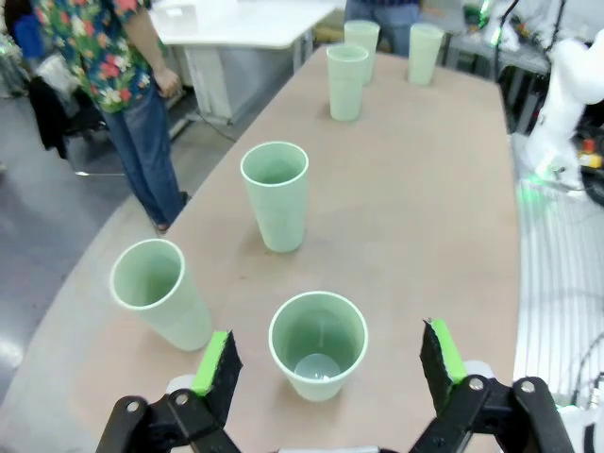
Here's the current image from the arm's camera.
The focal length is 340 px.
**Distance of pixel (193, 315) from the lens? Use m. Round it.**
0.4 metres

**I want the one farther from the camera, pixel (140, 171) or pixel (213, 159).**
Pixel (213, 159)

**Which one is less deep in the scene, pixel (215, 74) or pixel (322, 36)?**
Pixel (215, 74)

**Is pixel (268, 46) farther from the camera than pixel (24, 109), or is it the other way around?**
Pixel (24, 109)

